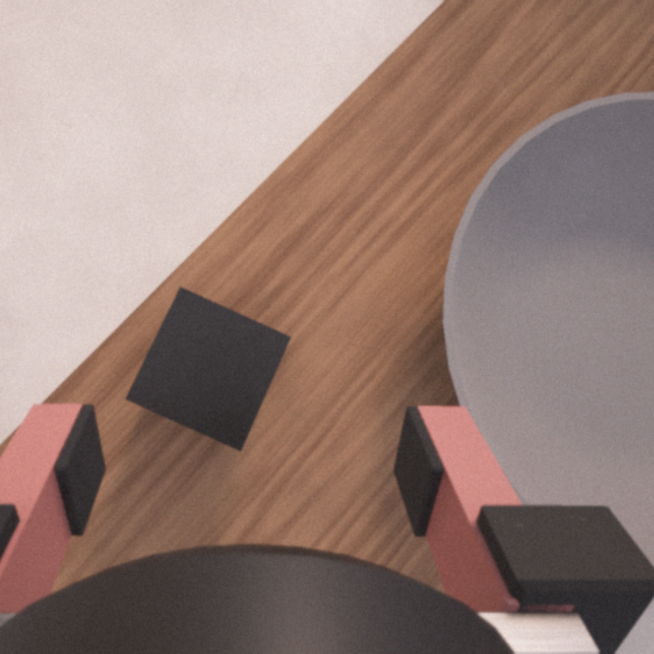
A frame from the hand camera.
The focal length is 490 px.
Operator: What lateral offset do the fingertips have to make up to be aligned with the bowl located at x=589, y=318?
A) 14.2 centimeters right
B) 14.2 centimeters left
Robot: A
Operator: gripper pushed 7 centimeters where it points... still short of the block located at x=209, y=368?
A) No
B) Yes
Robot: A
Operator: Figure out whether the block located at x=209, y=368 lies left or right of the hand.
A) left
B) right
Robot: A
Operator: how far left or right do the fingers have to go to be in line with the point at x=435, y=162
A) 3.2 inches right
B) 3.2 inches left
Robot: A
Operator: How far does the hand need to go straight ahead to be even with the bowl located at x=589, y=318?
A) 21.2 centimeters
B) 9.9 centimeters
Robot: B
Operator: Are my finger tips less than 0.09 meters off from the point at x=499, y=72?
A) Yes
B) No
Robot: B
